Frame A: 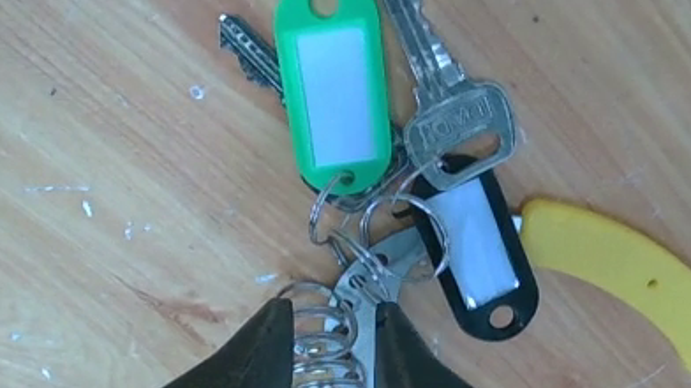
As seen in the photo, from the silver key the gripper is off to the left.
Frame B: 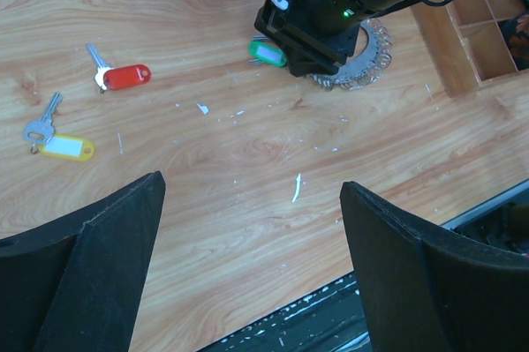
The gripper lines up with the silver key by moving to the left.
